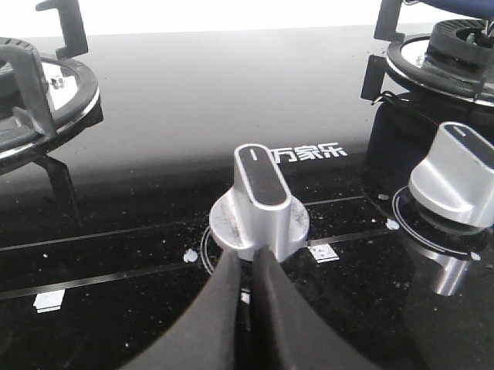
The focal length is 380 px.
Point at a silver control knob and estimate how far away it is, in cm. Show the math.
Position in the image: (258, 215)
Edges: (244, 259), (280, 171)
Size in pixels = √((280 − 244)² + (259 − 171)²) = 95 px
Actual size ≈ 3.6 cm
Depth = focal length × actual size / size in pixels = 380 × 3.6 / 95 = 14.4 cm
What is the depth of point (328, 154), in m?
0.24
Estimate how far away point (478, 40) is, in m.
0.35
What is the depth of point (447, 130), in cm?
18.2
